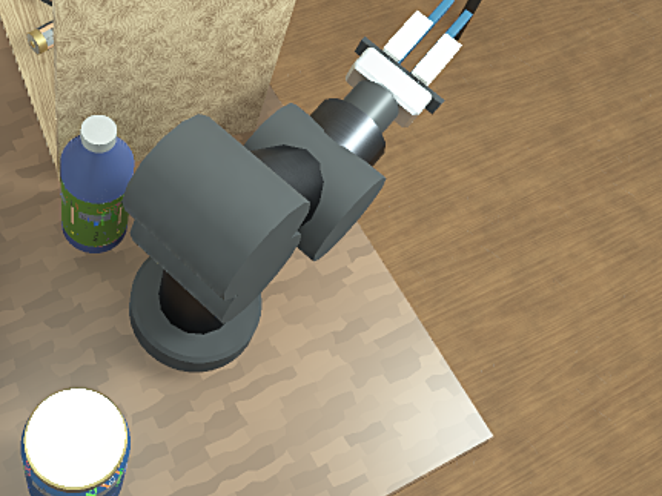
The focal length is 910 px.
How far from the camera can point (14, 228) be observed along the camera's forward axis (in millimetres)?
866

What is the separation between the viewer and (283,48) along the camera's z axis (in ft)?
6.904

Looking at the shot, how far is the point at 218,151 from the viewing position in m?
0.637

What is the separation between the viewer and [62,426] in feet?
2.199

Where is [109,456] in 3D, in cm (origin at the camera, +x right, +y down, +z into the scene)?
(-16.4, 15.6, 67.0)

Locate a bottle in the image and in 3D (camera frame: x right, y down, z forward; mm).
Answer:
(95, 186), at (-203, -53, 768)

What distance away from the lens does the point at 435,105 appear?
0.846 metres

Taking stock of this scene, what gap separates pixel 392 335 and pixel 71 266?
32.3 cm

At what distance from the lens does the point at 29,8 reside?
3.202ft

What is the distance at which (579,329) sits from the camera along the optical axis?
1.960 metres

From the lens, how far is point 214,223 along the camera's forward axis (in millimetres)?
621

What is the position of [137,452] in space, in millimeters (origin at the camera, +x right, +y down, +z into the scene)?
(-172, 182, 804)

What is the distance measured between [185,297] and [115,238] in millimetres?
142
